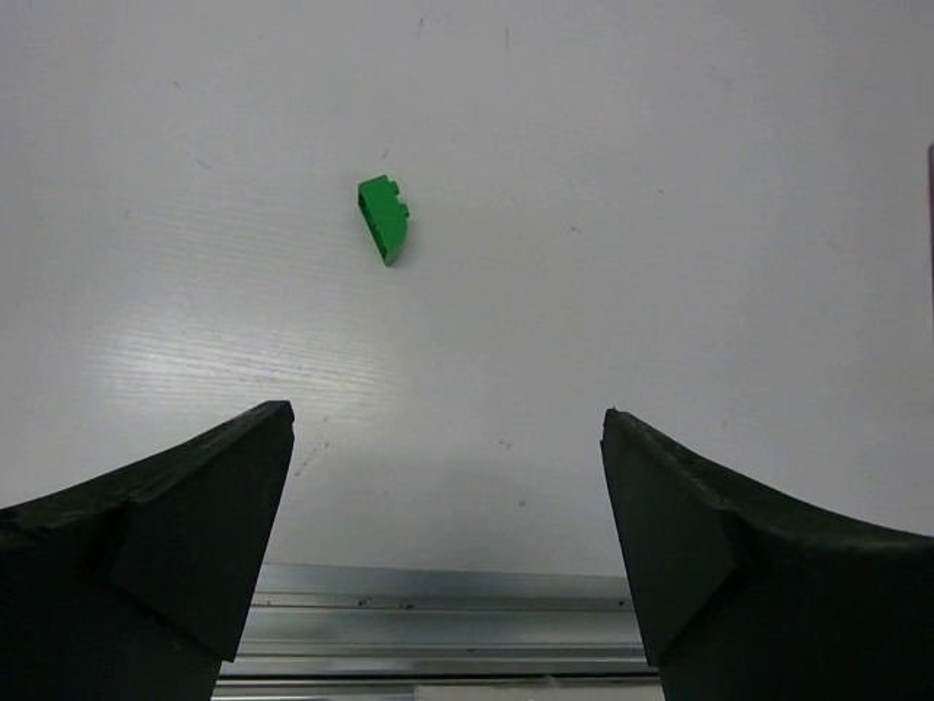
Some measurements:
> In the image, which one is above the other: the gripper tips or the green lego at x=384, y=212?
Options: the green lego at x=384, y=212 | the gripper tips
the green lego at x=384, y=212
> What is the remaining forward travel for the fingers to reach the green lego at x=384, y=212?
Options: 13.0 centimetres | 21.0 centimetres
21.0 centimetres
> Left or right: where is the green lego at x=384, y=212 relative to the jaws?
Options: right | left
left
